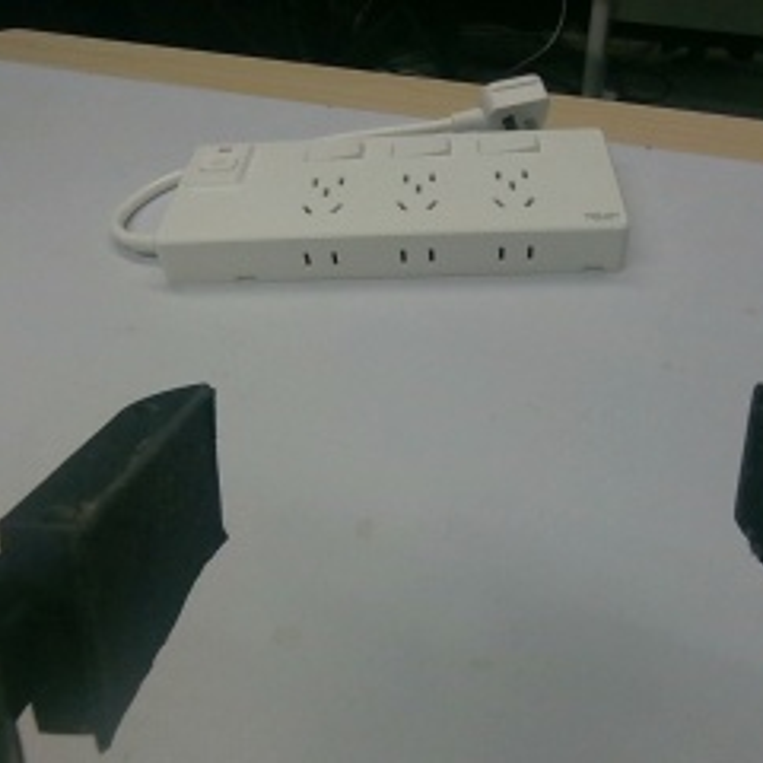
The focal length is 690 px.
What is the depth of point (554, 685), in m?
0.194
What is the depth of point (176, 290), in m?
0.325
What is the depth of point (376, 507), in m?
0.237
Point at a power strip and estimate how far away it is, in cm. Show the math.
Pixel: (456, 201)
Edge pixels: (165, 213), (620, 199)
Size in the image = sqrt((620 - 165)^2 + (213 - 199)^2) = 455 px
Actual size: about 21.1 cm
Depth = focal length * actual size / size in the image = 690 * 21.1 / 455 = 32.0 cm
